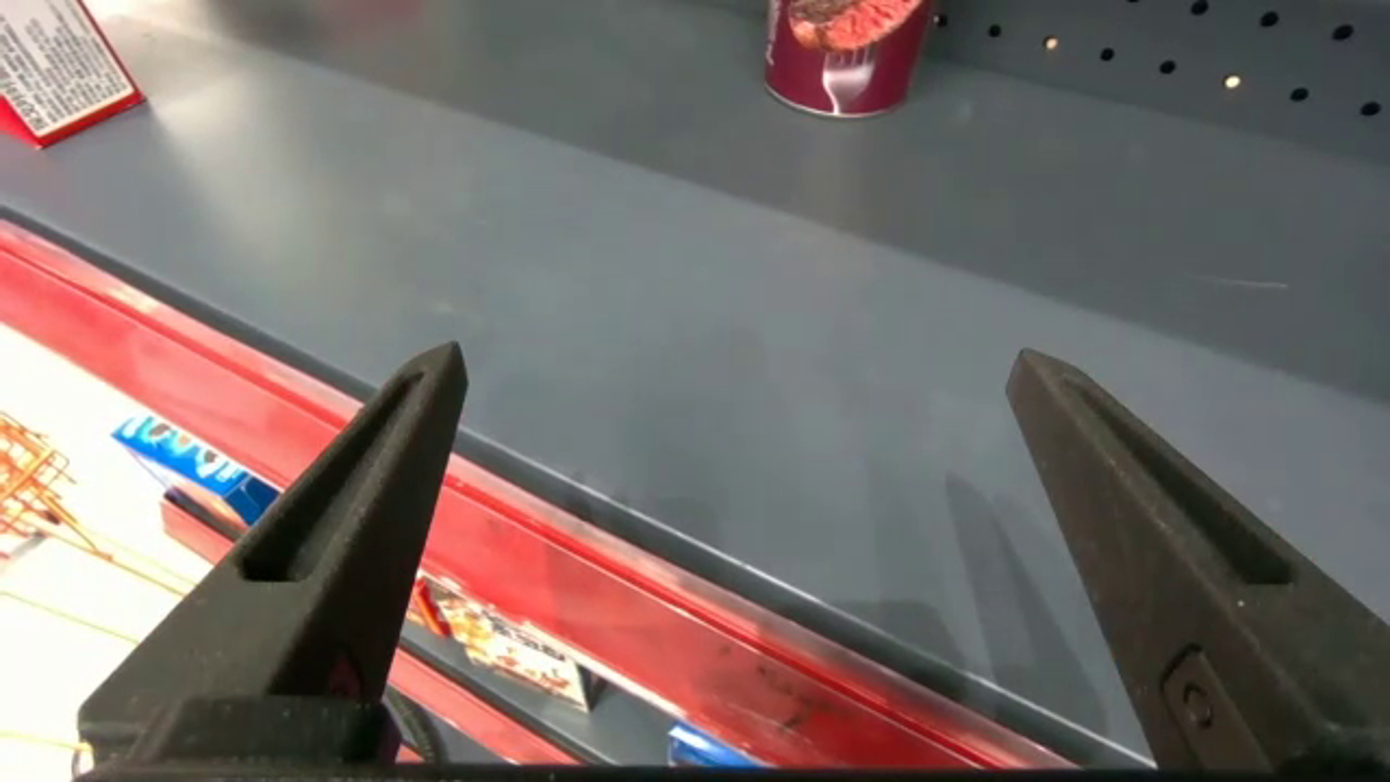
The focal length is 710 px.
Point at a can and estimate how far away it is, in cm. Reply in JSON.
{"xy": [841, 42], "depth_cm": 28.4}
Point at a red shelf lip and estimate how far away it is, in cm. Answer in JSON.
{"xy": [750, 676], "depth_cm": 16.5}
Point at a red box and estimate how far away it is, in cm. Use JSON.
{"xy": [66, 79], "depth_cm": 28.6}
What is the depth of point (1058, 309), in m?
0.231
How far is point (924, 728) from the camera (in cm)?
14.8
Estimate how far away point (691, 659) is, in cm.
17.2
